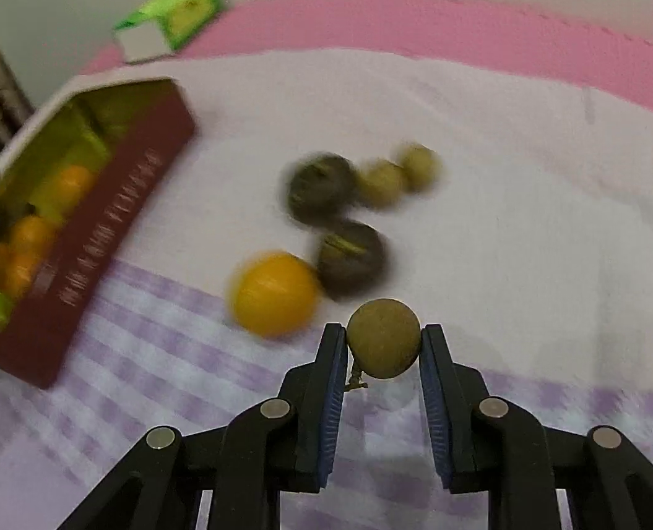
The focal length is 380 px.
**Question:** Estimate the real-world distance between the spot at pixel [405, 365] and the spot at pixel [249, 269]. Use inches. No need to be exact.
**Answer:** 3 in.

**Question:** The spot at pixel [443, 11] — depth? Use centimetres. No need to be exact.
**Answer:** 32 cm.

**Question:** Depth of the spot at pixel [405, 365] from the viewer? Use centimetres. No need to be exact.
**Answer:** 11 cm.

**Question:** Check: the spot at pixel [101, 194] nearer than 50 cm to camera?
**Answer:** Yep.

